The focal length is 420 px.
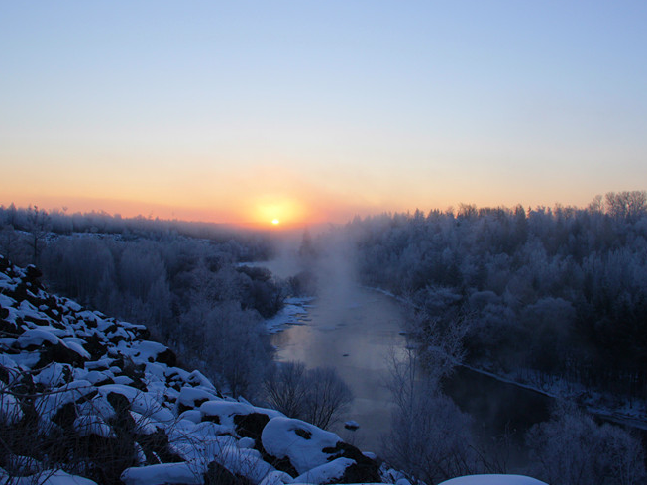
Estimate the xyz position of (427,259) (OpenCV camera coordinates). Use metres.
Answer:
(11.12, 1.87, 44.85)

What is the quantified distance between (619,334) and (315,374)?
18215 millimetres

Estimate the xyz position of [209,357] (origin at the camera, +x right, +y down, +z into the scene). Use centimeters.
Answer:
(-499, 507, 1850)

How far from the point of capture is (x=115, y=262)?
135 feet

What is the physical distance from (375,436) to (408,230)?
5156 cm

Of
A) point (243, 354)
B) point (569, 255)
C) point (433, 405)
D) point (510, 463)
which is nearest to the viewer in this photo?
point (433, 405)

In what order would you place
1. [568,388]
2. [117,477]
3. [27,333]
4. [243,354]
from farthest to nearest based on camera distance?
[568,388] → [243,354] → [27,333] → [117,477]

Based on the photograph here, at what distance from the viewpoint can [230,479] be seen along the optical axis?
9.68 feet

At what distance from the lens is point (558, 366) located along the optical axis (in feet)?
81.2

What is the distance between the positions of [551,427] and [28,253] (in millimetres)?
36860

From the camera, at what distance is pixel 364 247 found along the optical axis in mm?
70195

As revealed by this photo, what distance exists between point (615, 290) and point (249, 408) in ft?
92.2

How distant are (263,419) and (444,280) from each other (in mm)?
33778

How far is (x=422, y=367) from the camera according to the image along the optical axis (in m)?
15.7

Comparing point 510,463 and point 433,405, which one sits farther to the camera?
point 510,463

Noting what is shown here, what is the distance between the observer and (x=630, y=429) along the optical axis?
18376 mm

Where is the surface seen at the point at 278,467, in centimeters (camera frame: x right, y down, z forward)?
(-48, 242, 452)

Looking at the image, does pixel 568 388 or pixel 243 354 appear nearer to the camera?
pixel 243 354

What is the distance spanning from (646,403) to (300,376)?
18516 millimetres

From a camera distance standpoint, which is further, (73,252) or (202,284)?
(73,252)

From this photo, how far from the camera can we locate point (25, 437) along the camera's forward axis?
2577 millimetres

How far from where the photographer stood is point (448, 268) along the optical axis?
3800 cm

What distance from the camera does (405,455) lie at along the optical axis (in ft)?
34.7
